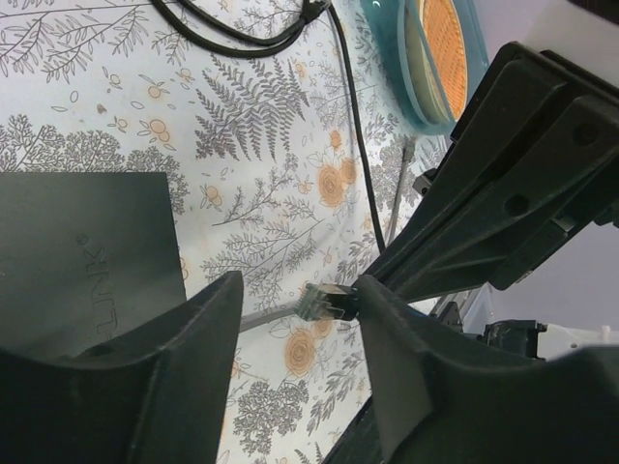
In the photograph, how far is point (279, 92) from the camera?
0.356 m

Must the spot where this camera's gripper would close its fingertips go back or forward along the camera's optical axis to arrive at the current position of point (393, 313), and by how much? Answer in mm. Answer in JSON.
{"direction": "back", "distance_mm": 50}

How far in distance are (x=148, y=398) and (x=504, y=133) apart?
0.154m

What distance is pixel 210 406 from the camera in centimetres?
10.0

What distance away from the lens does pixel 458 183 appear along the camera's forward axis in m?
0.161

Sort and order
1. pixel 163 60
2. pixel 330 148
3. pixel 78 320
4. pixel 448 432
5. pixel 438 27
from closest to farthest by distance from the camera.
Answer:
pixel 448 432 < pixel 78 320 < pixel 163 60 < pixel 330 148 < pixel 438 27

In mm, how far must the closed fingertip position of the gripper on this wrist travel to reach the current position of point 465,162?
87

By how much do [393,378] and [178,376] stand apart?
50 mm

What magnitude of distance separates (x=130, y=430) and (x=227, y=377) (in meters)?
0.067

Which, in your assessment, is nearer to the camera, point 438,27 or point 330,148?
point 330,148

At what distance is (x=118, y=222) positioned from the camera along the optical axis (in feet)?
0.691

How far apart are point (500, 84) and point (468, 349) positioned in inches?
4.73

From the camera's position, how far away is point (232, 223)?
0.301m

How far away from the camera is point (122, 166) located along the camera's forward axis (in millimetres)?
239

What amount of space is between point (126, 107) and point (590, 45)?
0.247 m

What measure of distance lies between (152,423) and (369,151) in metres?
0.446

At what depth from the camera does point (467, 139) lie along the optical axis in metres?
0.160

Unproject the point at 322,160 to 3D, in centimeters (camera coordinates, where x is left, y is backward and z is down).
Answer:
(-2.2, -39.6, -7.8)

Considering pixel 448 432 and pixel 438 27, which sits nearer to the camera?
pixel 448 432

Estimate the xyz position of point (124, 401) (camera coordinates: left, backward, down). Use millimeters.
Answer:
(25, -52, 23)

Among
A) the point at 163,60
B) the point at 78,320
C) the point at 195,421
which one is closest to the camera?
the point at 195,421

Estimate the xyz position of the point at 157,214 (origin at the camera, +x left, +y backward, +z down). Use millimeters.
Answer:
(87, -228, -13)

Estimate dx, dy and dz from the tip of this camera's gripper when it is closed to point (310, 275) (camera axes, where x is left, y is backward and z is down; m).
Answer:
(-0.010, -0.217, 0.020)

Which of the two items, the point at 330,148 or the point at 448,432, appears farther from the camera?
the point at 330,148

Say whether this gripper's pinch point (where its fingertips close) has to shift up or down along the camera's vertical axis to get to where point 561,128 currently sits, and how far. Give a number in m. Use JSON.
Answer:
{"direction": "up", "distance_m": 0.057}

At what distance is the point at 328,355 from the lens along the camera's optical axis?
14.82 inches

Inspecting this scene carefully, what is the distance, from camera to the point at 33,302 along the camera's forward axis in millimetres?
177
